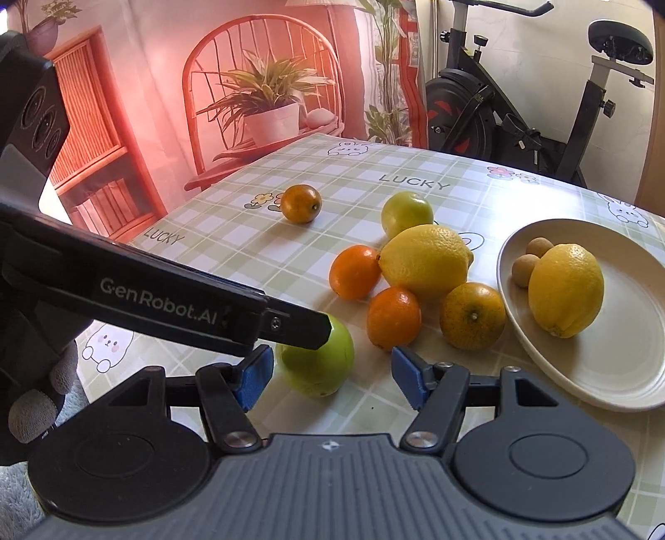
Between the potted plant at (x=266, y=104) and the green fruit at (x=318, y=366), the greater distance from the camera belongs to the potted plant.
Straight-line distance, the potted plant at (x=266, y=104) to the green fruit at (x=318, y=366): 0.654 meters.
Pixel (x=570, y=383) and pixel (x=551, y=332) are 0.040 meters apart.
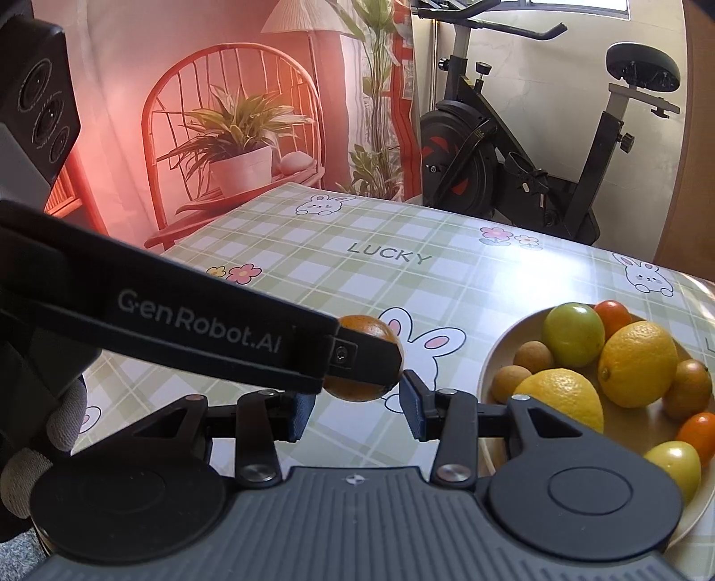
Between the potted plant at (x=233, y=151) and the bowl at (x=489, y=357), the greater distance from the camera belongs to the potted plant.
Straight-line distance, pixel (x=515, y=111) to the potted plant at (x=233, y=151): 1.072 meters.
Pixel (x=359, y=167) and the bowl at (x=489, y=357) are 0.811 meters apart.
